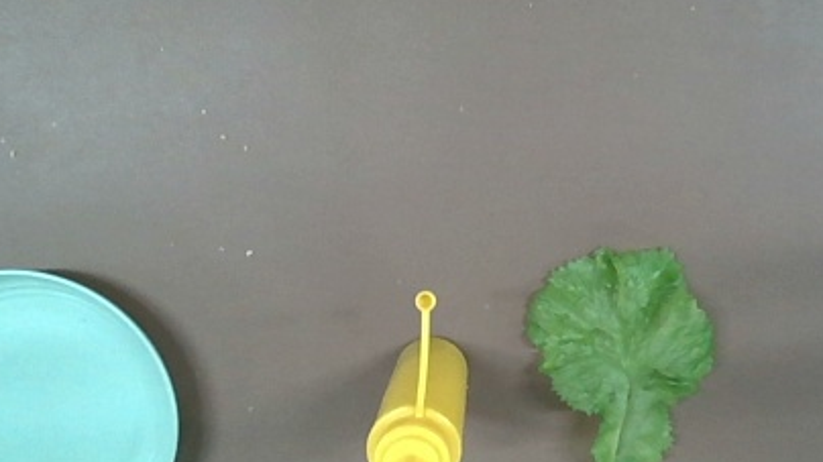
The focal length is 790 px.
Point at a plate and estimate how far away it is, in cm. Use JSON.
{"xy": [25, 424], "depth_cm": 52.9}
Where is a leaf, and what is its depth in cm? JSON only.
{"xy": [618, 328], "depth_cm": 52.1}
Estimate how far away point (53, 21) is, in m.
0.496
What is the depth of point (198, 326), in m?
0.526
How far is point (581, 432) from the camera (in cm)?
54.2
